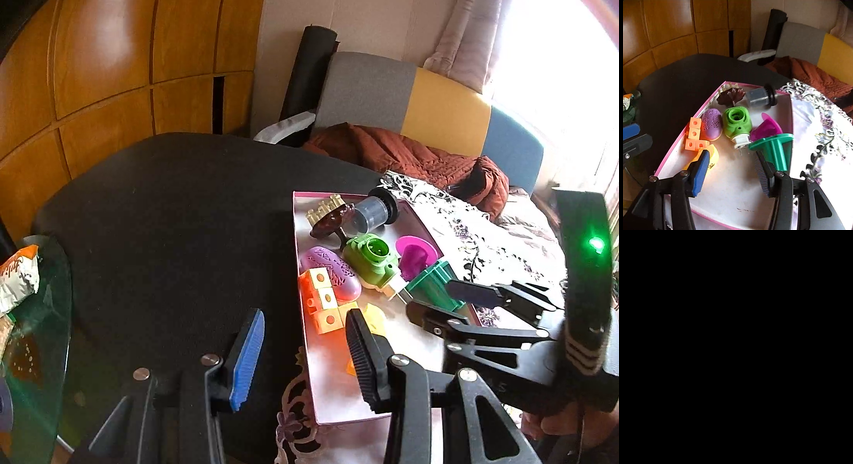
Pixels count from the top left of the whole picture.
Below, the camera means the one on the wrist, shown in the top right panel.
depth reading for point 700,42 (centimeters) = 75.7
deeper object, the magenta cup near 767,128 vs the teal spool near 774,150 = magenta cup
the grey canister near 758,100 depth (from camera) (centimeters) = 23.1
